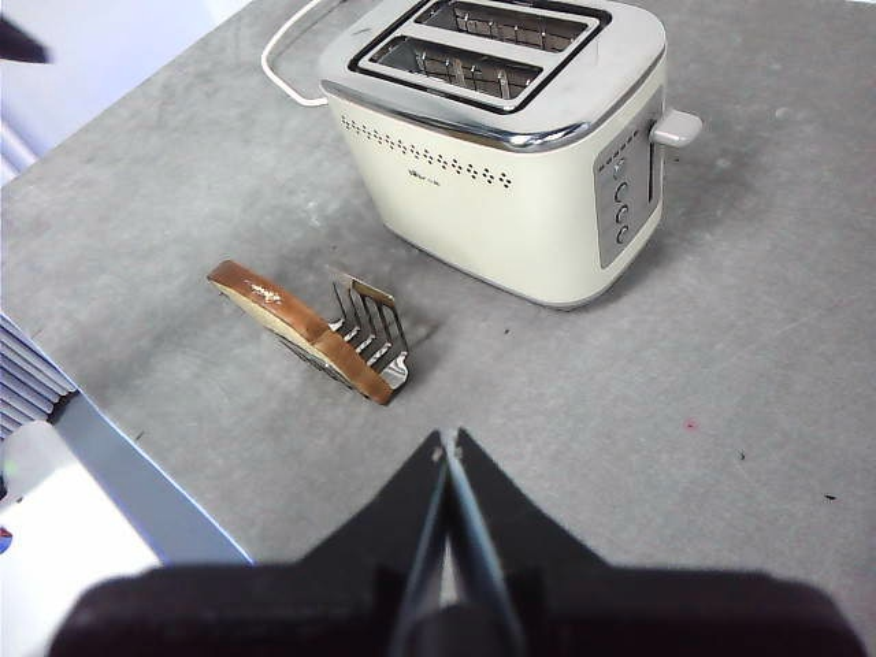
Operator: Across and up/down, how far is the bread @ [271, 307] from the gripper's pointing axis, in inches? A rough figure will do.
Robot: left by 4 inches and down by 2 inches
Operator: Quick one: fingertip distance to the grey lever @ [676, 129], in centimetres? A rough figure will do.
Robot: 35 centimetres
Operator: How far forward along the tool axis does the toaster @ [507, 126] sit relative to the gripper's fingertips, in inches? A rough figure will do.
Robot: 11 inches
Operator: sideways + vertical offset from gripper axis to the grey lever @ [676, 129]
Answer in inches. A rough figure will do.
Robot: right by 6 inches and up by 2 inches
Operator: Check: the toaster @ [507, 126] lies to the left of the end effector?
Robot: nope
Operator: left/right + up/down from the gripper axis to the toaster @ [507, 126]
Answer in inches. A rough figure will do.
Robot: right by 1 inch and up by 2 inches
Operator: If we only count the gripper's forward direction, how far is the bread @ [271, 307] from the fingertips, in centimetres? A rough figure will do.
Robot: 25 centimetres
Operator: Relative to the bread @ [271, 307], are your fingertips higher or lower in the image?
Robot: lower
